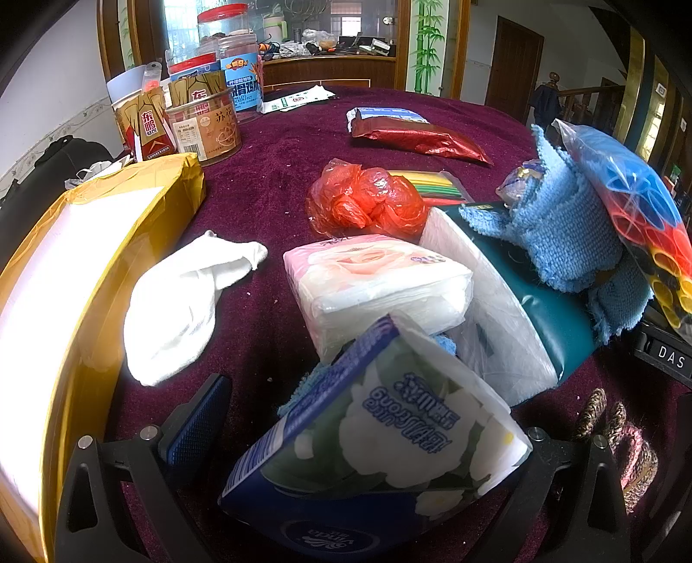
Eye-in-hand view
Work out how far the white sock at (182, 299) is from the camera's viewpoint. Use millimetres.
Answer: 118 mm
Work out how far the blue-and-white tissue pack at (381, 438) is from the camera's viewpoint. Use millimetres.
Answer: 55 mm
Work out how far point (282, 223) is from the camera's viewpoint. Use millimetres.
Answer: 177 mm
Work out how far the teal pack at (541, 303) is from the camera's viewpoint. Use millimetres.
Answer: 75 mm
Work out how far the red foil pouch at (415, 139) is from the camera's viewpoint. Use millimetres.
Answer: 246 mm
Work out how far the pink tissue pack at (376, 282) is from the camera's viewpoint. Use millimetres.
Answer: 77 mm
Pick the nearer of point (429, 260) and point (187, 335).
Answer: point (429, 260)
From the camera's point of view, is the red plastic bag at (368, 199) or point (328, 353) farther away?
Answer: the red plastic bag at (368, 199)
